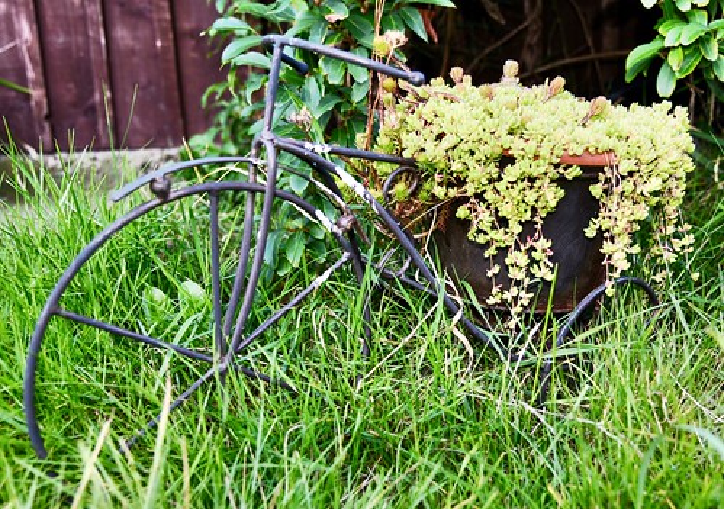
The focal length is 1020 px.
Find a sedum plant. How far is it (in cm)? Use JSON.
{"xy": [536, 168], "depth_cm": 108.0}
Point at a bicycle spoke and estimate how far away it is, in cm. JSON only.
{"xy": [216, 274], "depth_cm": 105.5}
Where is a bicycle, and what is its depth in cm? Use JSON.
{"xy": [250, 248], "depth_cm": 114.0}
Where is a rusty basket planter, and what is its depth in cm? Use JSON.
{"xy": [554, 228], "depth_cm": 113.0}
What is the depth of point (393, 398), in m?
1.108
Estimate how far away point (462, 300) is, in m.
1.168
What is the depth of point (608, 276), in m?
1.154
